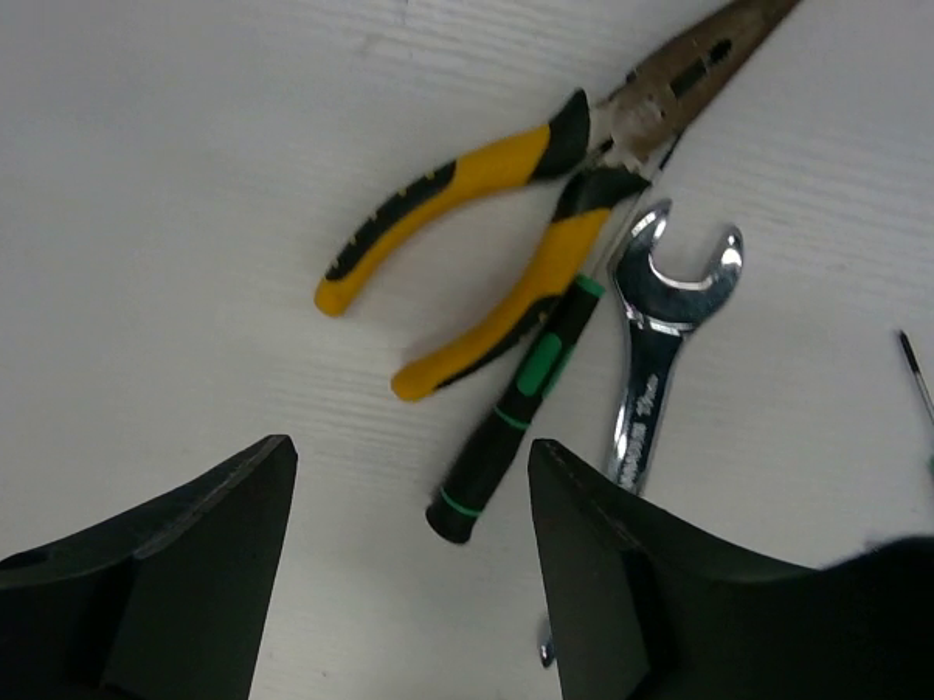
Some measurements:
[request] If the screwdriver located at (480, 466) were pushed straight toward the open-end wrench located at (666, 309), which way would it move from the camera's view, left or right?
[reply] right
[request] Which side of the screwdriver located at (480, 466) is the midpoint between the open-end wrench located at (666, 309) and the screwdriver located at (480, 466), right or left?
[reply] right
